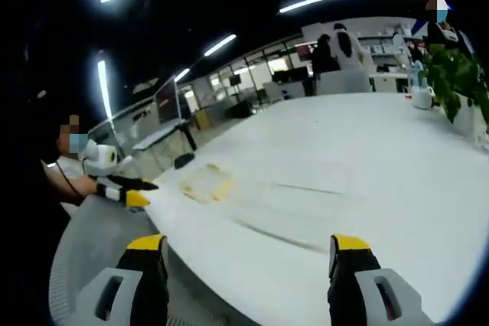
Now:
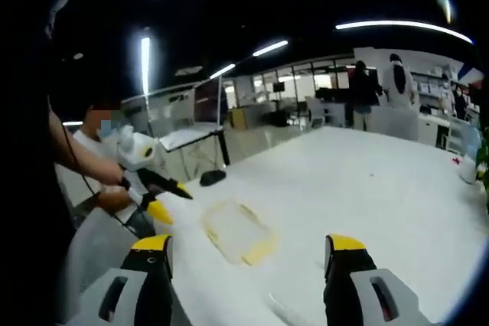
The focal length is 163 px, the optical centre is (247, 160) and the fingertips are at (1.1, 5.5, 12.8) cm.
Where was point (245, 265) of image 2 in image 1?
[214, 201]
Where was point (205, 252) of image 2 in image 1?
[183, 204]
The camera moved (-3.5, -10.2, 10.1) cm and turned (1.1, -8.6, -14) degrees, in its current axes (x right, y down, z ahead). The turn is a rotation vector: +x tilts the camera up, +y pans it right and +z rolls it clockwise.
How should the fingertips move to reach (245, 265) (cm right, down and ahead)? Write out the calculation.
Same point in image 1: (214, 201)
Lens distortion: too large to triangulate
Depth by eye ≈ 24.3 cm
Right of the camera ≈ -0.3 cm
Down from the camera ≈ 18.3 cm
Offset = (right, down, depth) - fingertips = (-0.3, 18.3, 24.3) - (1.1, 5.5, 12.8) = (-1.4, 12.8, 11.5) cm
Is that point where the fingertips would close? no
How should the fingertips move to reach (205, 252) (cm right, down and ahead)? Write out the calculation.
Same point in image 1: (183, 204)
Lens distortion: too large to triangulate
Depth by eye ≈ 27.9 cm
Right of the camera ≈ -8.3 cm
Down from the camera ≈ 18.2 cm
Offset = (right, down, depth) - fingertips = (-8.3, 18.2, 27.9) - (1.1, 5.5, 12.8) = (-9.4, 12.7, 15.1) cm
Is that point where the fingertips would close? no
